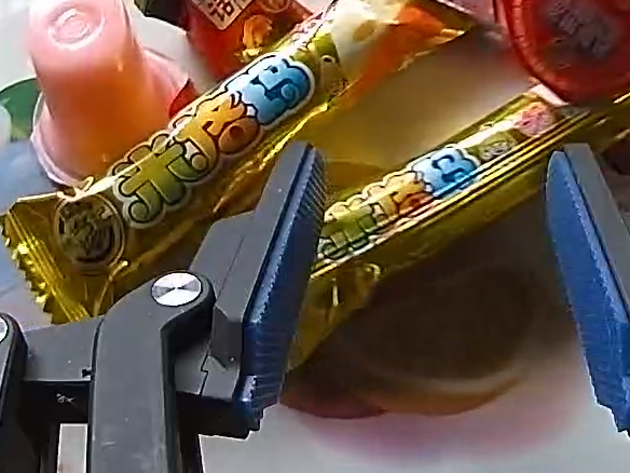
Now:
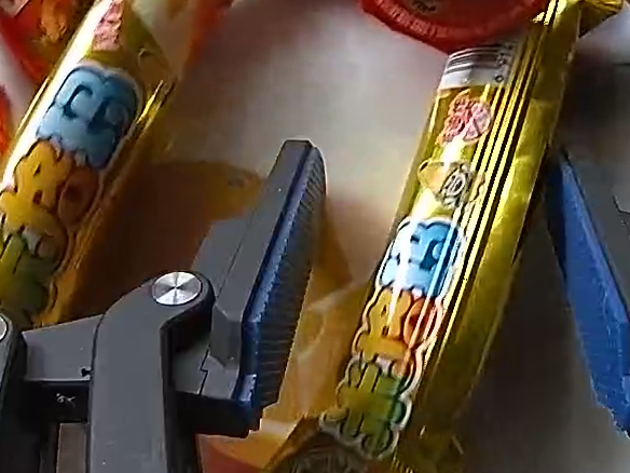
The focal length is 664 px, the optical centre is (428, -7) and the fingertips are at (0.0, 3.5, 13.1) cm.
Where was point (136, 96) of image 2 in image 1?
[308, 91]
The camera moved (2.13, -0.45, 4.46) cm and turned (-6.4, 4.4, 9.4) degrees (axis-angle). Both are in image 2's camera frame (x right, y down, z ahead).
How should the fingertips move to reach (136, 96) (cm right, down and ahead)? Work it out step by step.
In image 1: (308, 91)
Lens distortion: too large to triangulate
Depth ~ 11.4 cm
Right of the camera ~ -5.4 cm
Down from the camera ~ 1.9 cm
From the fingertips = (right, down, depth) - fingertips = (-5.4, 1.9, 11.4) - (0.0, 3.5, 13.1) = (-5.4, -1.6, -1.7) cm
Between the fingers? no
